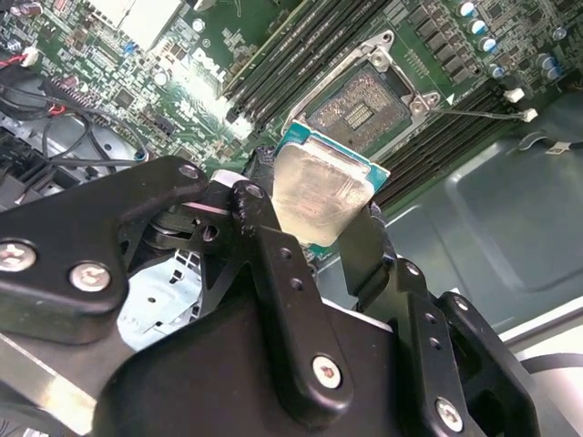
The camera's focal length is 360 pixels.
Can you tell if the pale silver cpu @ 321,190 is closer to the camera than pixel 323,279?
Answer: Yes
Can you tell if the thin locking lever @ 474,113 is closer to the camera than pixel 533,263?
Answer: No
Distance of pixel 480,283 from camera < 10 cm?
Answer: No
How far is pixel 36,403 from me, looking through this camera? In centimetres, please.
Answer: 5.5 cm
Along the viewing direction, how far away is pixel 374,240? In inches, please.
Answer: 5.3 in
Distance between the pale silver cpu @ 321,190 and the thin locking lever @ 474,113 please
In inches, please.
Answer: 7.1 in
